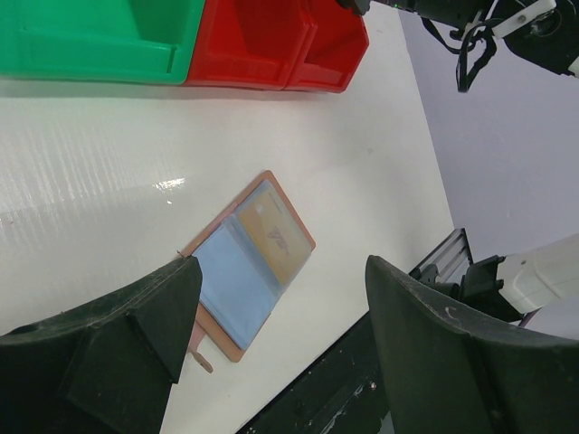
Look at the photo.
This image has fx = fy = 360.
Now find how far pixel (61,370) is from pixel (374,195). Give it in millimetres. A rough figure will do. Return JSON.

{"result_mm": 497}

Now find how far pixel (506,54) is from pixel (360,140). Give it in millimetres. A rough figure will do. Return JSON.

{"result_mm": 381}

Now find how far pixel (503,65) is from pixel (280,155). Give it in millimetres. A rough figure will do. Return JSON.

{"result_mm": 543}

